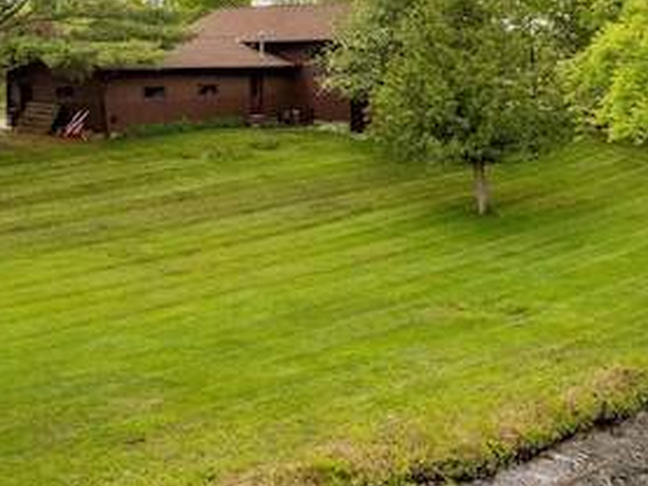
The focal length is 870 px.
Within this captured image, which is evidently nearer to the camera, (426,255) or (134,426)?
(134,426)

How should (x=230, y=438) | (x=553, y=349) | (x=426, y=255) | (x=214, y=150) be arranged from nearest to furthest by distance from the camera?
1. (x=230, y=438)
2. (x=553, y=349)
3. (x=426, y=255)
4. (x=214, y=150)

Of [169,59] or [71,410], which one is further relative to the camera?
[169,59]

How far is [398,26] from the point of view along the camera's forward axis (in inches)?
1251

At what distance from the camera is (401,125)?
84.5 feet

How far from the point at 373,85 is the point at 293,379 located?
60.4 ft

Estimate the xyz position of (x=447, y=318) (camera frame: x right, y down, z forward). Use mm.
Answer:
(2632, 1598, 18375)

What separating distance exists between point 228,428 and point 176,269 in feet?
27.2

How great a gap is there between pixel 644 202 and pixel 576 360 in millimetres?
14082

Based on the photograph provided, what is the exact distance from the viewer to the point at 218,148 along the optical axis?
3339cm

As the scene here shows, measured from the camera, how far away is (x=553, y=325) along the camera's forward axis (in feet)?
59.2

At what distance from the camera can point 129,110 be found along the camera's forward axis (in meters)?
35.3

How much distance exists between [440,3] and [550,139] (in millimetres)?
5246

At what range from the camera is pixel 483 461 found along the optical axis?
1345 cm

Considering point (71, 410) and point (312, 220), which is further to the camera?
point (312, 220)

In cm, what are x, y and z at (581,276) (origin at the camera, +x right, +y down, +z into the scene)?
(634, 83, 2116)

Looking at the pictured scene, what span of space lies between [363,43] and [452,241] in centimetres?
1113

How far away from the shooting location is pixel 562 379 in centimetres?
1563

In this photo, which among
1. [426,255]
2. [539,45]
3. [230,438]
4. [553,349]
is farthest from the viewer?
[539,45]

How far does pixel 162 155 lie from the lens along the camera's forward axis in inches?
1283

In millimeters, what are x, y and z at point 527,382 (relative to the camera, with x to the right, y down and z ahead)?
(3654, 2487, 15529)

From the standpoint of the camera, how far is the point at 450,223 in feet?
84.3

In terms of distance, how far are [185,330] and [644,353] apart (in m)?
9.02
